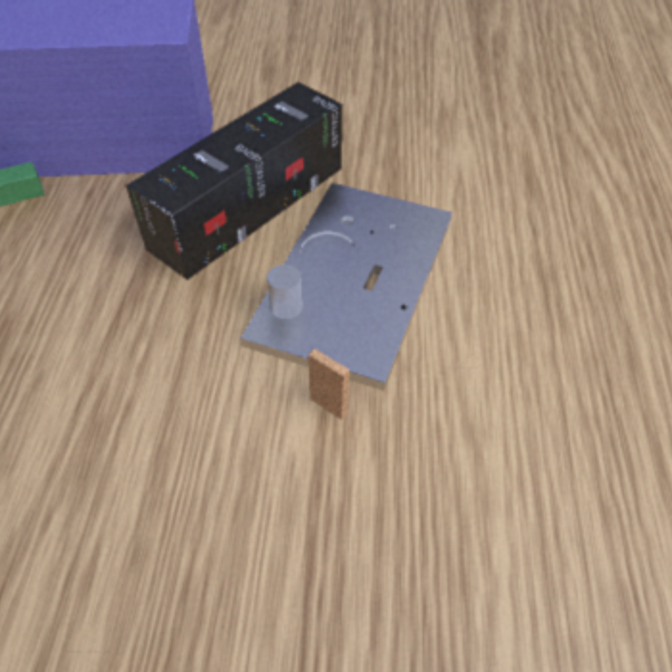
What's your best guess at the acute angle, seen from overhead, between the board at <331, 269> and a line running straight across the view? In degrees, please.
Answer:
70°
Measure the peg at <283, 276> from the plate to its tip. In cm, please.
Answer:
3.3 cm
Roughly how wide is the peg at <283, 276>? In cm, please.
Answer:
2.5 cm
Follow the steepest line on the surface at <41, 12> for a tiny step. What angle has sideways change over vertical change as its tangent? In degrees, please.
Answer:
90°
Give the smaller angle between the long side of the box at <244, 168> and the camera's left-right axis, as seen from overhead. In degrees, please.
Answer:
49°
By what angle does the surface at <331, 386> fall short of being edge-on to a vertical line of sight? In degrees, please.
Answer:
0°
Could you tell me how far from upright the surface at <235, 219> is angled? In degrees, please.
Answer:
0°
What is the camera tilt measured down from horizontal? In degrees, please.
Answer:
51°
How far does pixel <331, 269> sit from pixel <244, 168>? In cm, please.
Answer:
10.5 cm
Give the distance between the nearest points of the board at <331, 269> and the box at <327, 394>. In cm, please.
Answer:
2.0 cm
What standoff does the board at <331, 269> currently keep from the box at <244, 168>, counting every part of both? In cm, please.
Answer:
1.4 cm
